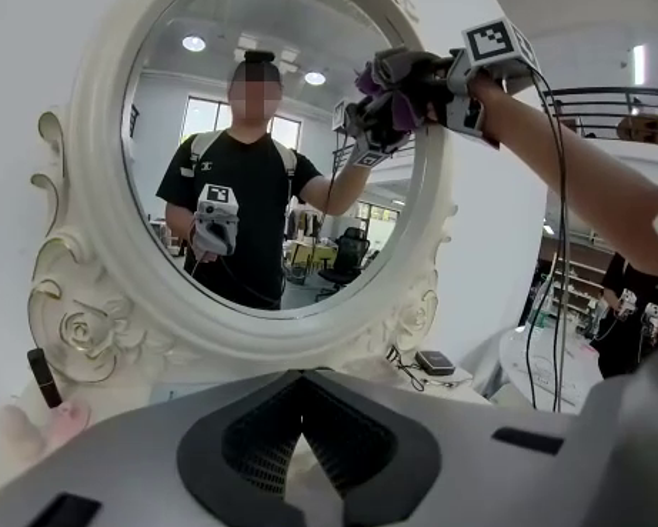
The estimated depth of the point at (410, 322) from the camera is 15.7 in.
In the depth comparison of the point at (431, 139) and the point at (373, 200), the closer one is the point at (431, 139).
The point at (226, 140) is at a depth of 23.5 in.
